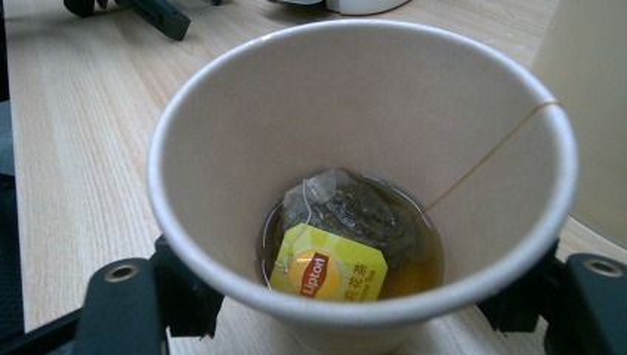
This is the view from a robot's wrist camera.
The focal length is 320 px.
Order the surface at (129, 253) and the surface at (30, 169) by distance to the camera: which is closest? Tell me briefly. The surface at (129, 253) is in front.
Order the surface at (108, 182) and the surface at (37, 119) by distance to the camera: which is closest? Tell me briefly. The surface at (108, 182) is in front.
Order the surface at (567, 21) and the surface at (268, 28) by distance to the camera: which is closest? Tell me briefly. The surface at (567, 21) is in front.
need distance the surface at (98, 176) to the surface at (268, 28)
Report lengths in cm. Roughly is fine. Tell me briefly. The distance is about 18 centimetres.
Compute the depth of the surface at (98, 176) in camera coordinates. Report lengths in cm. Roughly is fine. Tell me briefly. 17 centimetres.
